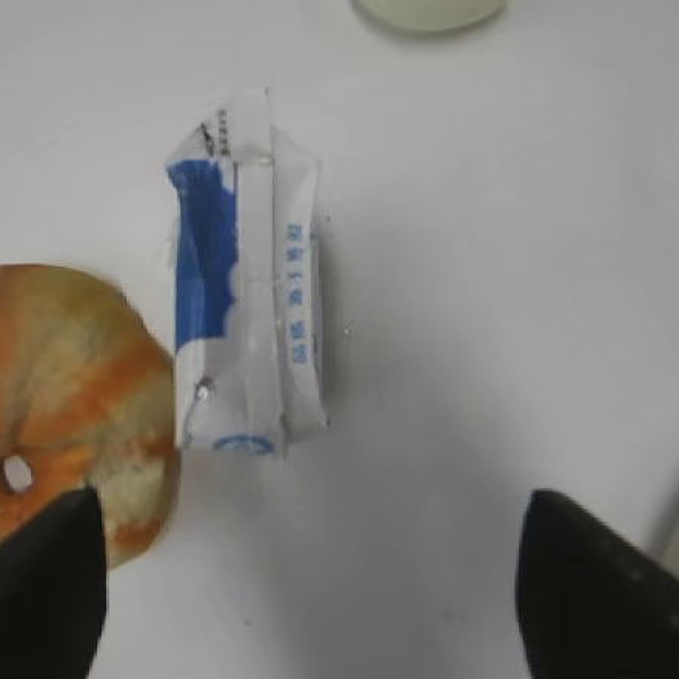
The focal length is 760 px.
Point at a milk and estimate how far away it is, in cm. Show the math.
Pixel: (245, 294)
Endpoints: (240, 98), (252, 454)
Apparent size = √((252 − 240)² + (454 − 98)²) = 356 px
True size ≈ 7.6 cm
Depth = focal length × true size / apparent size = 760 × 7.6 / 356 = 16.2 cm
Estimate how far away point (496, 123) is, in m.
0.267
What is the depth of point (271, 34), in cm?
26.3
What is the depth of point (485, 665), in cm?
25.9
